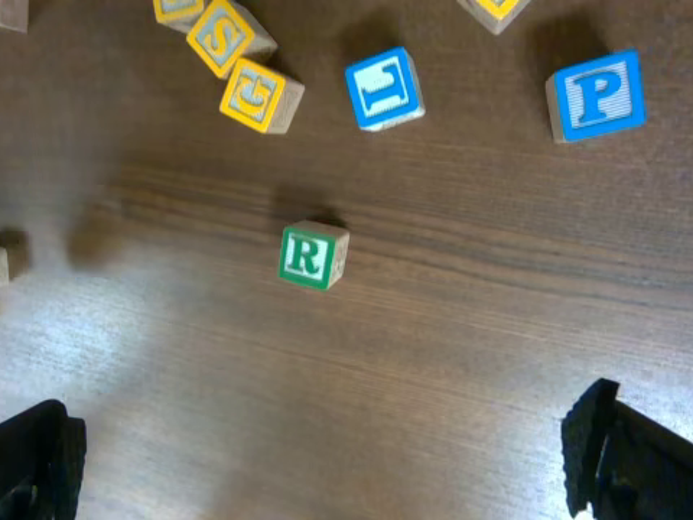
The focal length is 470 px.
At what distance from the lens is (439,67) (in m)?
0.25

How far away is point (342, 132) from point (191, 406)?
0.744 feet

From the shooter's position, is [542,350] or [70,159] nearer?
[542,350]

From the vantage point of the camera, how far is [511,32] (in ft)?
0.78

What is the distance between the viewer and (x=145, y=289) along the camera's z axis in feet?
1.07

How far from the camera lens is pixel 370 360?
29.4 cm

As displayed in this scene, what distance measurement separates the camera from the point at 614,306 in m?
0.25

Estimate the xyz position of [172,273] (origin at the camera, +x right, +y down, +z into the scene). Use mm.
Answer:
(-122, 10, 318)

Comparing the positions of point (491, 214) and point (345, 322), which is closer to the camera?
point (491, 214)

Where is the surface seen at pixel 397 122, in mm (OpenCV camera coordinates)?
(25, -70, 239)

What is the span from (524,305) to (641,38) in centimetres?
13.7

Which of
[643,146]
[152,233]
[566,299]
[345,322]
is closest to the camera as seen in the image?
[643,146]

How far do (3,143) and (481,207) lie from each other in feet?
1.14

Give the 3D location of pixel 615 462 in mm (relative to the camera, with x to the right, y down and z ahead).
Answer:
(45, 34, 83)

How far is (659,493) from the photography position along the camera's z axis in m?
0.07

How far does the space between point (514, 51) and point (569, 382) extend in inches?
6.93

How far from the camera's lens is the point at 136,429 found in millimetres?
360

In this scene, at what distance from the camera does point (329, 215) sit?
0.919 feet

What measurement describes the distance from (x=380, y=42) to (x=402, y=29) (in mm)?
13

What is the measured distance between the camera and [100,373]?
35.7cm

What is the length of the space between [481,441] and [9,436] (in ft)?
0.88

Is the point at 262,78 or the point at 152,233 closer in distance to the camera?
the point at 262,78

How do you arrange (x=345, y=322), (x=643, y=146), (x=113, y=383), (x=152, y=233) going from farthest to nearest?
(x=113, y=383)
(x=152, y=233)
(x=345, y=322)
(x=643, y=146)
